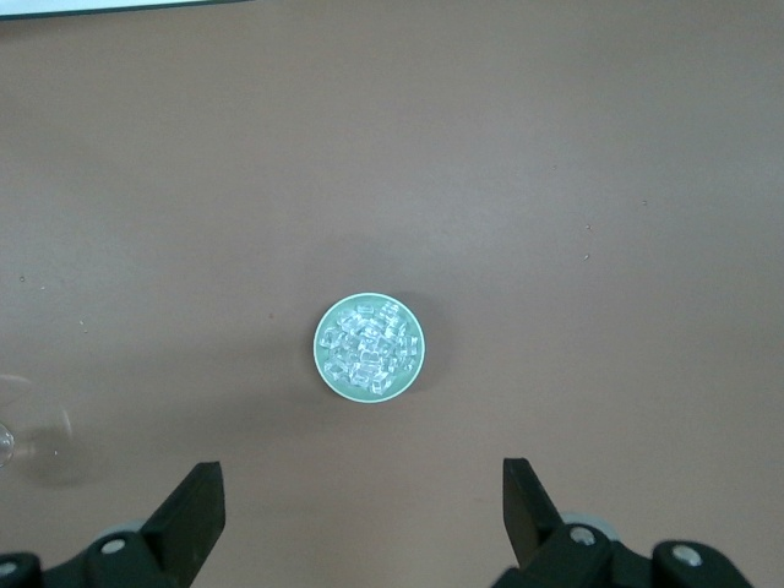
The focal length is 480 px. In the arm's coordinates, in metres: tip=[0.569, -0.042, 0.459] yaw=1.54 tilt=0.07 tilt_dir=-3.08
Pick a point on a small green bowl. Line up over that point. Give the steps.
Small green bowl: at (404, 380)
Where the gripper would land: (385, 329)
Gap right in the picture ≈ 0.023 m
Gap up in the picture ≈ -0.062 m
Picture right, in the arm's axes = (cos(yaw), sin(yaw)) = (cos(1.54), sin(1.54)) = (0.031, 1.000)
Picture up, in the arm's axes = (-sin(yaw), cos(yaw)) = (-1.000, 0.031)
Move = gap right * picture right + gap up * picture up = 0.023 * (0.031, 1.000) + (-0.062) * (-1.000, 0.031) = (0.063, 0.021) m
Goal = tip + move = (0.569, -0.042) + (0.063, 0.021) = (0.632, -0.021) m
Length of the move = sqrt(0.063^2 + 0.021^2) = 0.066 m
Lined up to begin with (within 0.02 m)? 0.066 >= 0.02, so no
